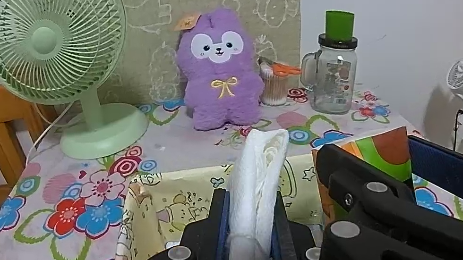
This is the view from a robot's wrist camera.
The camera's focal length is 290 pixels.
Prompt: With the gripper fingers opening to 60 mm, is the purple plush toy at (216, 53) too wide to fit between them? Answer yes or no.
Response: Yes.

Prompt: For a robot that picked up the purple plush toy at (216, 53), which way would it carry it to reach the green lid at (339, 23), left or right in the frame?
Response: Right.

